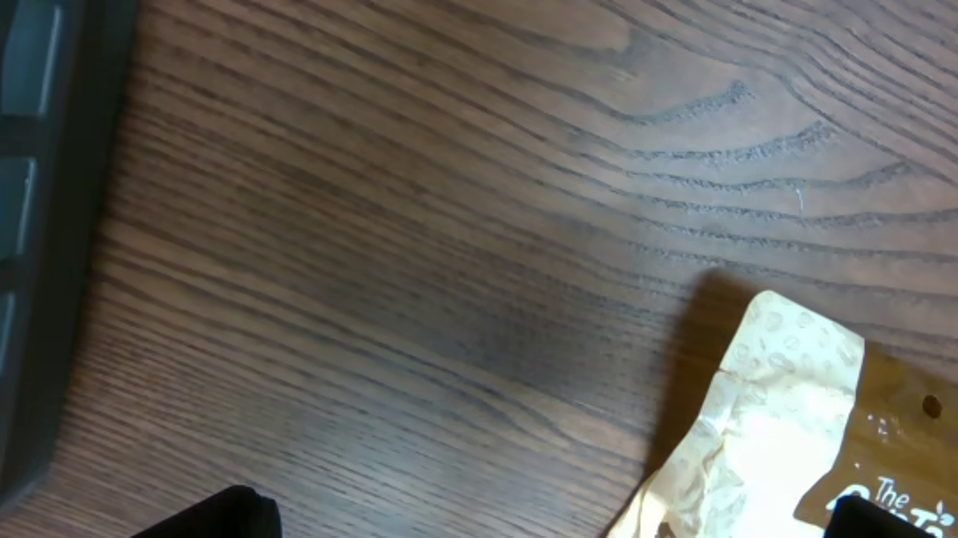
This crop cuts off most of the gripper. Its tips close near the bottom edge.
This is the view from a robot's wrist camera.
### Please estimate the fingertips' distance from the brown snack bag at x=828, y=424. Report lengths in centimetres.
11.6

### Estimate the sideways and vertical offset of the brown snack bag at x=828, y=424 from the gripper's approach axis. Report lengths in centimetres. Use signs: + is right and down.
[8.6, 3.2]

